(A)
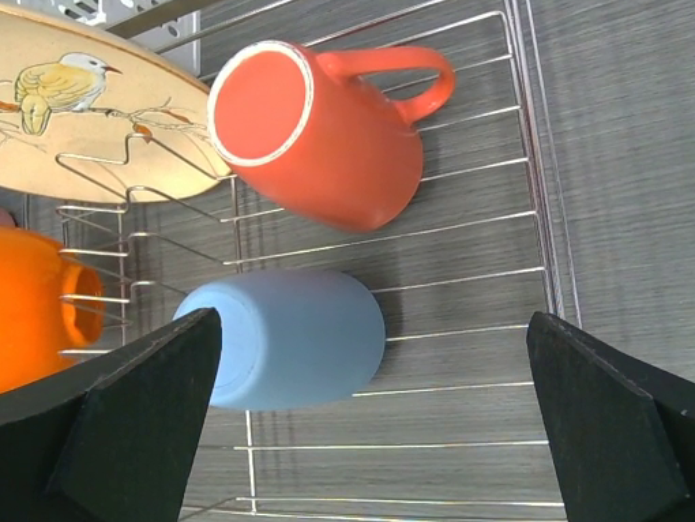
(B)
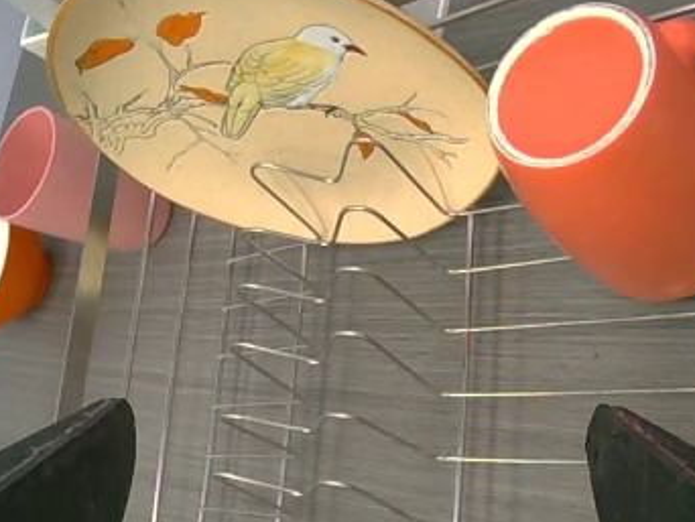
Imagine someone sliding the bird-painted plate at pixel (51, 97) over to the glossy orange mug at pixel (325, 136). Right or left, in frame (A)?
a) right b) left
a) right
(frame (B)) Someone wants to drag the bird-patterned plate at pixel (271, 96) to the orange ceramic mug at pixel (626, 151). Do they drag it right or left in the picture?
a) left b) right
b) right
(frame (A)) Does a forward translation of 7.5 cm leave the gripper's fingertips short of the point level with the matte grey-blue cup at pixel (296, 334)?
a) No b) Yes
a) No
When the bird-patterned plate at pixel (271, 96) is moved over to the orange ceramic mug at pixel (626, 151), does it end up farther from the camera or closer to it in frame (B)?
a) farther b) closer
b) closer
